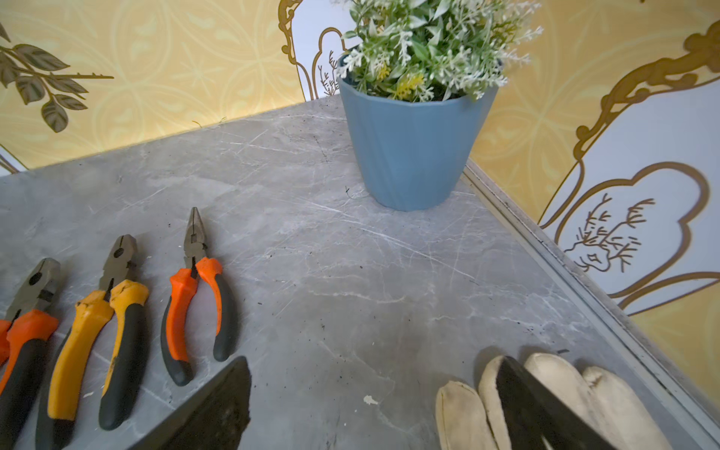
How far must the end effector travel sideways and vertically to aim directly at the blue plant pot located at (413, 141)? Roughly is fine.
Jog 0.04 meters to the right and 0.05 meters up.
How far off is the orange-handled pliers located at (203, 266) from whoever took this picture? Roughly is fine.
Depth: 0.23 meters.
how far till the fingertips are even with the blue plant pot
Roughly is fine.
0.15 meters forward.
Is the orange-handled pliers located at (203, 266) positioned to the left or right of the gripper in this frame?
Left, no doubt.
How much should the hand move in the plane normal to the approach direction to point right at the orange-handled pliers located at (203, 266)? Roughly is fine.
To center the orange-handled pliers located at (203, 266) on the tool axis, the gripper moves 0.15 meters to the left and 0.04 meters down.
